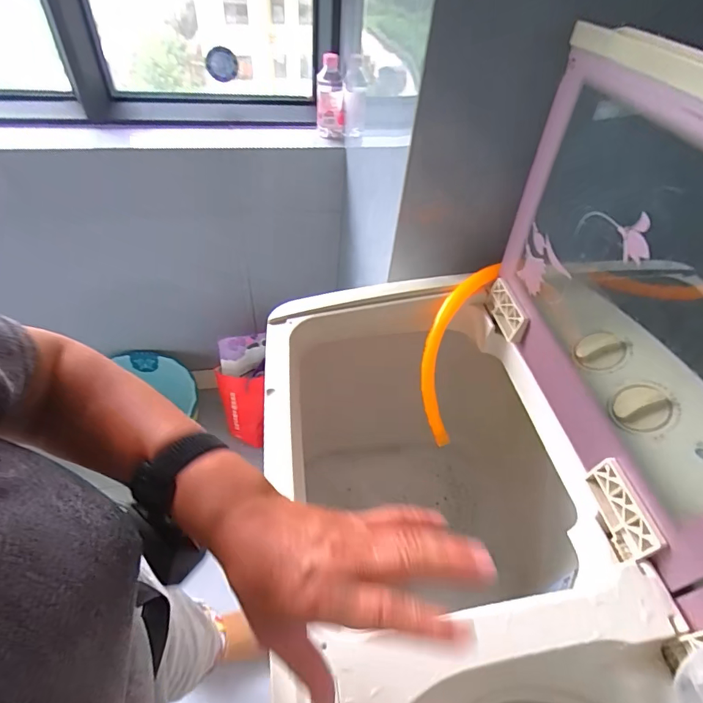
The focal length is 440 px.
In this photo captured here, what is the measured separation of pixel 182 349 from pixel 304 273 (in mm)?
432

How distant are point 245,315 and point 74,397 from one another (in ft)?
3.06

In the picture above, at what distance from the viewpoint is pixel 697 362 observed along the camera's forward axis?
634 millimetres

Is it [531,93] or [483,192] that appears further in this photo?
[483,192]

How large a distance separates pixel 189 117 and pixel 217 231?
0.26m

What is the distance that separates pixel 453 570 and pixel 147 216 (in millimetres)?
1077

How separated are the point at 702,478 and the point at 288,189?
3.099 ft

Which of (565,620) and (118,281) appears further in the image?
(118,281)

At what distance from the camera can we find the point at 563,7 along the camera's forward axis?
41.5 centimetres

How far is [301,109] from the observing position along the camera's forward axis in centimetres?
106.4

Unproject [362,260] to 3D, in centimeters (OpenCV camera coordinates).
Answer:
(2.5, -21.5, 103.5)

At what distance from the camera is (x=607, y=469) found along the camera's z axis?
18.85 inches

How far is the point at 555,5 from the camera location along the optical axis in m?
0.41

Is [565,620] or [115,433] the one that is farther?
[565,620]

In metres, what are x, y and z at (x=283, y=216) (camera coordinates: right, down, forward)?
(-0.168, -0.335, 1.094)

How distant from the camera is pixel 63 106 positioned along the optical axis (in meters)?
1.03

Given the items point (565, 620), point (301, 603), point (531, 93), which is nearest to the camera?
point (301, 603)

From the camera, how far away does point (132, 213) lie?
105.5 cm

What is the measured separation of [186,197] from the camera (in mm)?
1046

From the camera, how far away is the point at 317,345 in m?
0.72

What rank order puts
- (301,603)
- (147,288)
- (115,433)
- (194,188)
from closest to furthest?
1. (301,603)
2. (115,433)
3. (194,188)
4. (147,288)

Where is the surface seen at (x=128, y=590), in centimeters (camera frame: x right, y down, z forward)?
(-13.2, 14.2, 26.1)

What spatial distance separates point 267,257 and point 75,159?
466 mm
